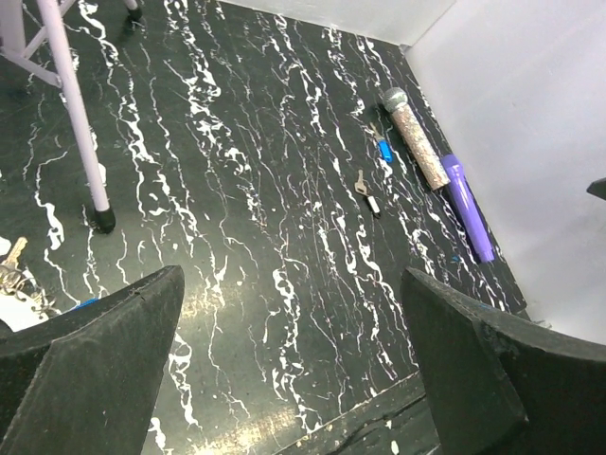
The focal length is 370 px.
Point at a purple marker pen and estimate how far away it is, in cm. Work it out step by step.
Position in the image: (459, 191)
Endpoints: (447, 155), (486, 261)
Span in pixels = √((486 − 447)² + (261 − 155)²) = 113 px
Actual span ≈ 23.0 cm
Distance = focal length × actual span ÷ span in pixels = 370 × 23.0 ÷ 113 = 75.3 cm
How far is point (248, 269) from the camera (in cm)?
48.1
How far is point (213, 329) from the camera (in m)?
0.43
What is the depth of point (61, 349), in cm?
7.2
